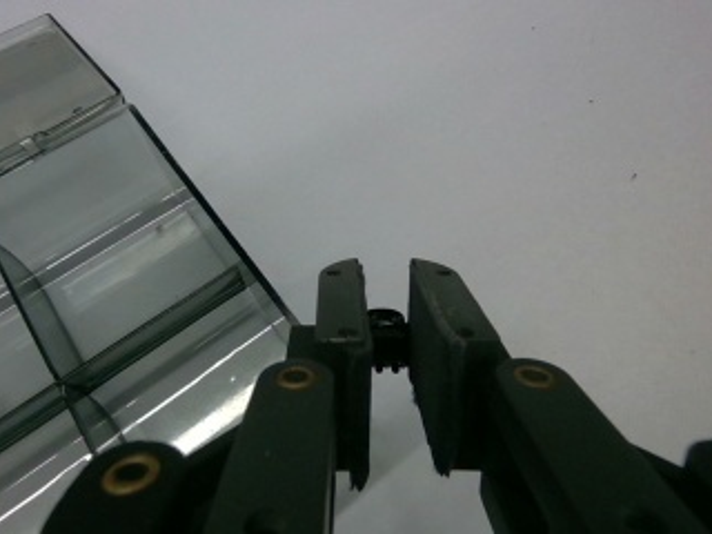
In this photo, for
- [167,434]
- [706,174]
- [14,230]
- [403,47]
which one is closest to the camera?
[167,434]

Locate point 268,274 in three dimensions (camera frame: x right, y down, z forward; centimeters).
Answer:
(-3.2, 0.3, 17.7)

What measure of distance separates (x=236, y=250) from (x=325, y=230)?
34 mm

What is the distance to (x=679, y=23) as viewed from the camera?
9.58 inches

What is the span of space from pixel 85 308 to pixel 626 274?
19.7 cm

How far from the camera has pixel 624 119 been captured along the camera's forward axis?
21.4 cm

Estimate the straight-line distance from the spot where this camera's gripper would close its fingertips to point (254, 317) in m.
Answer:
0.072

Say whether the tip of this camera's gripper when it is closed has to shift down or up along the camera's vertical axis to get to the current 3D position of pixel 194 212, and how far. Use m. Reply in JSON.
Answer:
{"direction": "up", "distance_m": 0.028}

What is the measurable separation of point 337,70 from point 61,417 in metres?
0.178

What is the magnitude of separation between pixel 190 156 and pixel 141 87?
4.8 centimetres

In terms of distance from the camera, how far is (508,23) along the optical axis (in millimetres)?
239

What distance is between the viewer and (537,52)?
0.756 feet

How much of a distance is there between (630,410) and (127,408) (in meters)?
0.163

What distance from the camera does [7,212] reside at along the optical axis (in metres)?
0.183

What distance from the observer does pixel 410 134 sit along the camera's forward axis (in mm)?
206

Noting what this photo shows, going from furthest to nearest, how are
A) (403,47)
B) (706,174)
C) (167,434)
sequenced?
(403,47), (706,174), (167,434)

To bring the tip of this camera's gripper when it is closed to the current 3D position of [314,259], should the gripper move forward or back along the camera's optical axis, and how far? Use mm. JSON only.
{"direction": "forward", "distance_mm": 67}

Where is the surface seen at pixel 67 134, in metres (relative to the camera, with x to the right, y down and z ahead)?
(-0.095, -0.044, 0.155)

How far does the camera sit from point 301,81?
218 millimetres

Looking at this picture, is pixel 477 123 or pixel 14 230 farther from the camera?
pixel 477 123

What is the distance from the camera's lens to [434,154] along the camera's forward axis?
0.662 ft

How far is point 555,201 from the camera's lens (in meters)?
0.193

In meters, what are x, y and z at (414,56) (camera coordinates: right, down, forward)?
(0.028, -0.099, 0.227)

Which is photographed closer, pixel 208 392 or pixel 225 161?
pixel 208 392

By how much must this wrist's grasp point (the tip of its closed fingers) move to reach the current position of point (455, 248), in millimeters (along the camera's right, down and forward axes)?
(30, -14, 70)

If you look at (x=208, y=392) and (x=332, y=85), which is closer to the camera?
(x=208, y=392)
